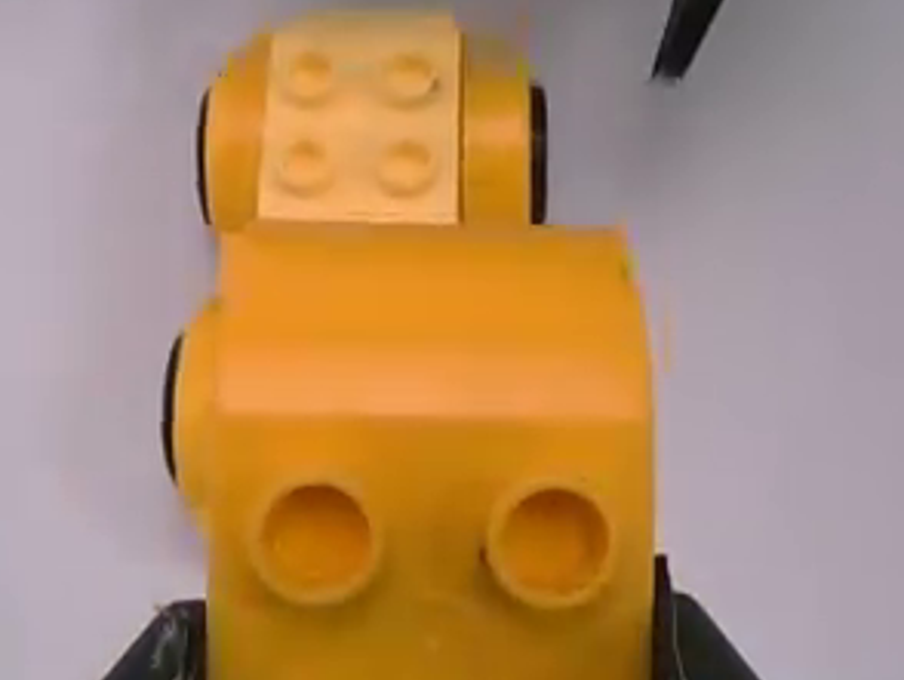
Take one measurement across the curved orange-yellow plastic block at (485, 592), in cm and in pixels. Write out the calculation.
Actual size ~ 3.1 cm
Endpoints: (210, 592), (650, 592)
Apparent size = 650 - 210 = 440 px
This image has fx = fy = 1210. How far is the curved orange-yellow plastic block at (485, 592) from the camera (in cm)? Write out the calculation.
Depth = focal length * actual size / apparent size = 1210 * 3.1 / 440 = 8.5 cm
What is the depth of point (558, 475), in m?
0.083
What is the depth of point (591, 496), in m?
0.082
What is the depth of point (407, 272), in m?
0.093
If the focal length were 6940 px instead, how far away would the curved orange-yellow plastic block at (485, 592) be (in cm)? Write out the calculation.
Depth = focal length * actual size / apparent size = 6940 * 3.1 / 440 = 48.9 cm
